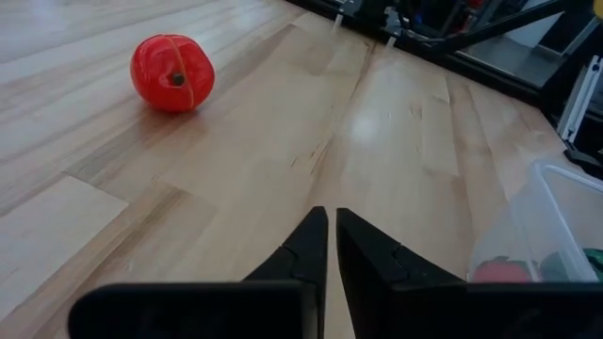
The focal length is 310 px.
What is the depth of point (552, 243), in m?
0.140
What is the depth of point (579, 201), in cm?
18.7
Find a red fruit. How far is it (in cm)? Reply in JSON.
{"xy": [172, 74], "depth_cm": 21.8}
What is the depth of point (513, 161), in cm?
37.5
